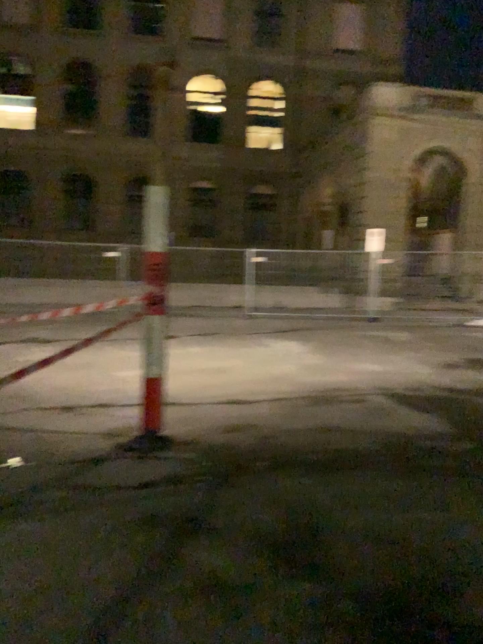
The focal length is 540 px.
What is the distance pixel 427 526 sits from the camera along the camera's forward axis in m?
2.86

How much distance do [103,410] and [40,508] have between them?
196cm

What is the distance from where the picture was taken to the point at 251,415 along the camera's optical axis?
4.96 meters

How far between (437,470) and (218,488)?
60.2 inches

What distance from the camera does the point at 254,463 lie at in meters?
3.80

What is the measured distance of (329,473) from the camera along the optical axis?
361 cm

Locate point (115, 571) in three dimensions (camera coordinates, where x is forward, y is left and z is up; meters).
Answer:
(2.41, 0.56, -1.15)

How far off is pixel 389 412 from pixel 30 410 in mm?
3280

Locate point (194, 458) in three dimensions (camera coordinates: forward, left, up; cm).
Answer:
(388, 34, -104)

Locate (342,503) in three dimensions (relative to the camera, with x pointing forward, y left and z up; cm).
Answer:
(313, -59, -110)

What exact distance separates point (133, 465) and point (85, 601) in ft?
4.95

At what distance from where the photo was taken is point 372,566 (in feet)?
8.09

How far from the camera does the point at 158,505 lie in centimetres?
307

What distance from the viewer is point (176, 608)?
215cm

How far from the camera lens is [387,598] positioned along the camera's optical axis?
2.24 m

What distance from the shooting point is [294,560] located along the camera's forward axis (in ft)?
8.25

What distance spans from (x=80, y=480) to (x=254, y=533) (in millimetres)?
1262
